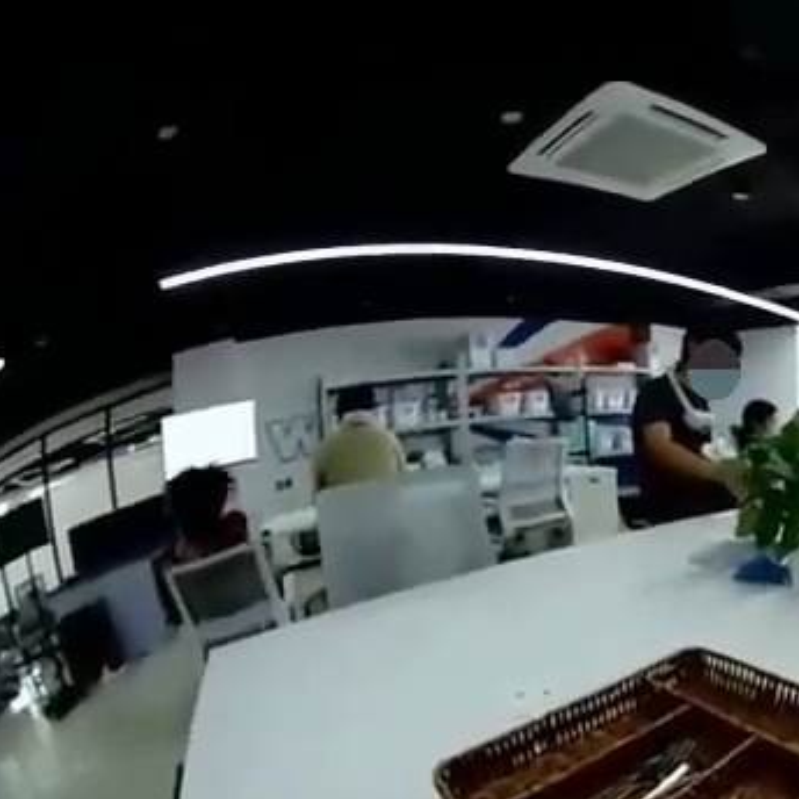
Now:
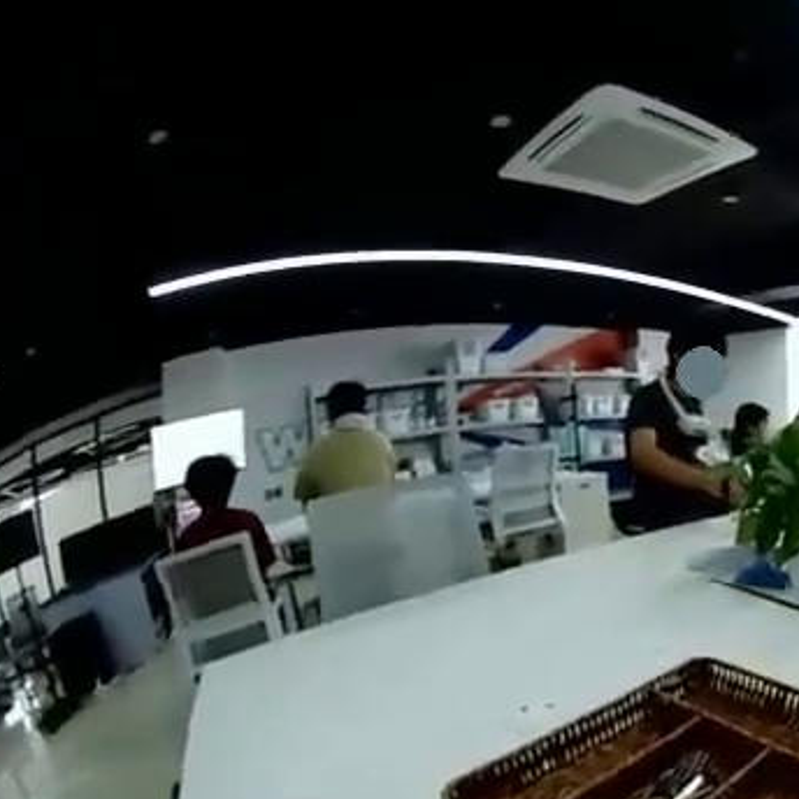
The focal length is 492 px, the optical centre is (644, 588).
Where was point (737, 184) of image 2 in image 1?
[747, 181]
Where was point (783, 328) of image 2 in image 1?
[795, 326]
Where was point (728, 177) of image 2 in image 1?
[737, 174]
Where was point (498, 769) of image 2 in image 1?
[489, 751]
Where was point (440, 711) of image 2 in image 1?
[438, 696]
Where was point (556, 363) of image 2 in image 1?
[567, 357]
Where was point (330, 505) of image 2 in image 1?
[338, 496]
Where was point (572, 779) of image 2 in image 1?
[562, 762]
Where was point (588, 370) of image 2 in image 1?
[599, 365]
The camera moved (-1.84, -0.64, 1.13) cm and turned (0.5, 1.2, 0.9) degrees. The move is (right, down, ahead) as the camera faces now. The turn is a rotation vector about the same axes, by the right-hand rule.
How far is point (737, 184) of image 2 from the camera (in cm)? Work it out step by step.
In image 1: (747, 181)
Lens distortion: too large to triangulate
Depth ≈ 223.2 cm
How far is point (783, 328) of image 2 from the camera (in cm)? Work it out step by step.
In image 1: (795, 326)
Lens distortion: too large to triangulate
Depth ≈ 502.3 cm
